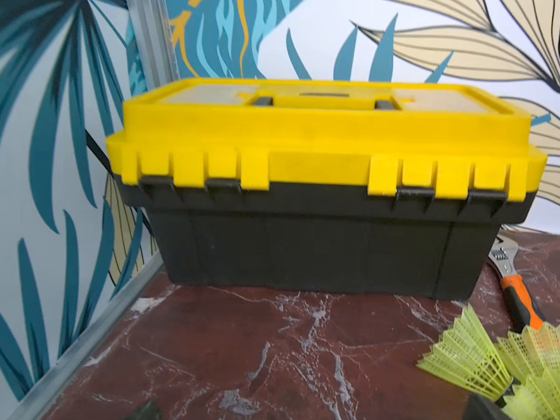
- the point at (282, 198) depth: 26.3 cm
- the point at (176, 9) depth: 44.2 cm
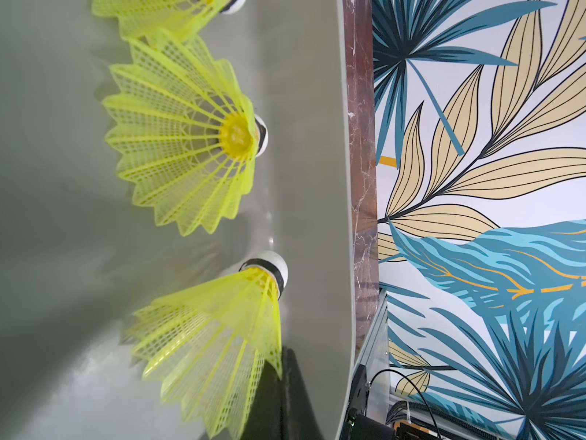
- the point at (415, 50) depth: 46.1 cm
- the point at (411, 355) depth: 62.5 cm
